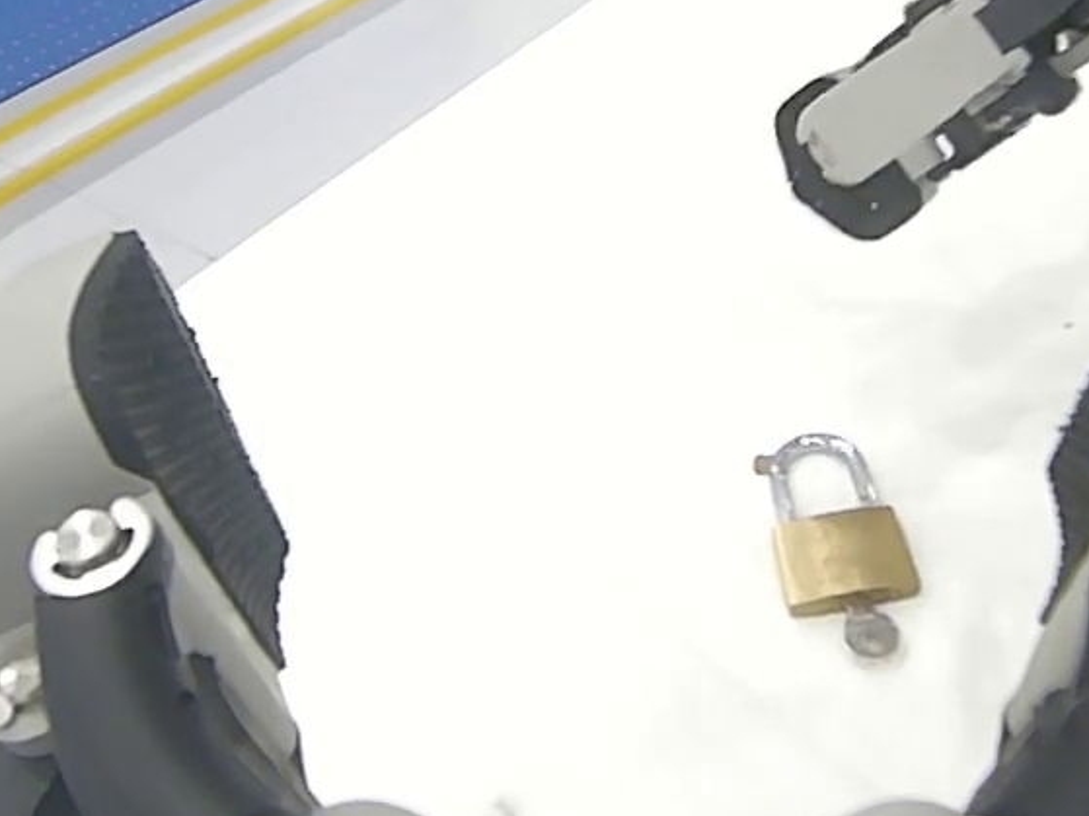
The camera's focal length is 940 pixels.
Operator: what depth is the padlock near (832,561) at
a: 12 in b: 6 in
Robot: a
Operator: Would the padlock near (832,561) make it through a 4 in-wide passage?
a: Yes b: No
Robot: a
